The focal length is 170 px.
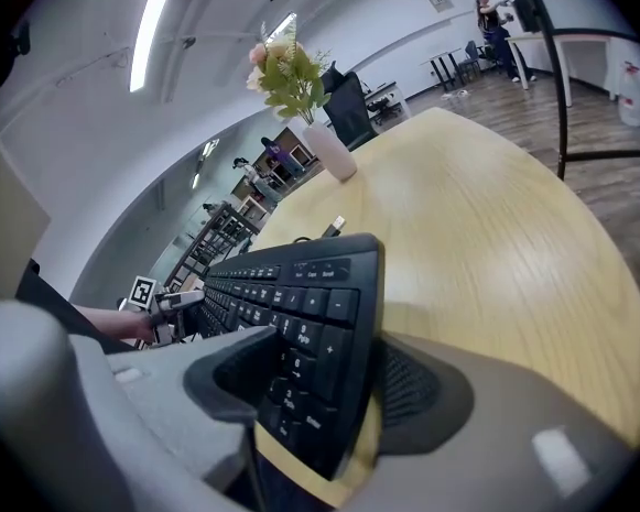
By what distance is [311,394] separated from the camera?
0.227 ft

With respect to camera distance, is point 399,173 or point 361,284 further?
point 399,173

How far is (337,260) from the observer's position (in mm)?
88

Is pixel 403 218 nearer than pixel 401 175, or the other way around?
pixel 403 218

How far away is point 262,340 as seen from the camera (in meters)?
0.078

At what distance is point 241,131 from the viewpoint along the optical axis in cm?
406.6

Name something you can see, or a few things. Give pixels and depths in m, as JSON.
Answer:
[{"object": "keyboard", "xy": [300, 296], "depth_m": 0.095}]

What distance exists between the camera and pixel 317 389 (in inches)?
2.69

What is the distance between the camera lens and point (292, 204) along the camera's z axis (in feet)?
1.622

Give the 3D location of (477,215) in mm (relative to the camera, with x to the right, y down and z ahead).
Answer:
(132, -33, 105)

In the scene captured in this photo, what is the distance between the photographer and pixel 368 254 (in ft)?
0.255

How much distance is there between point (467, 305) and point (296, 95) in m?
0.365

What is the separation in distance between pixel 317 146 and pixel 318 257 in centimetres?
28.3

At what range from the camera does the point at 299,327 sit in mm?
87

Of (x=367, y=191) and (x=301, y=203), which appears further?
(x=301, y=203)

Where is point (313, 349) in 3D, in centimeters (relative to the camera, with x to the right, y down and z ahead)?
(-0.3, 4.7, 7.7)

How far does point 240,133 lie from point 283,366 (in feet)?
19.671

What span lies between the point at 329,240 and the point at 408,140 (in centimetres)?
31.3
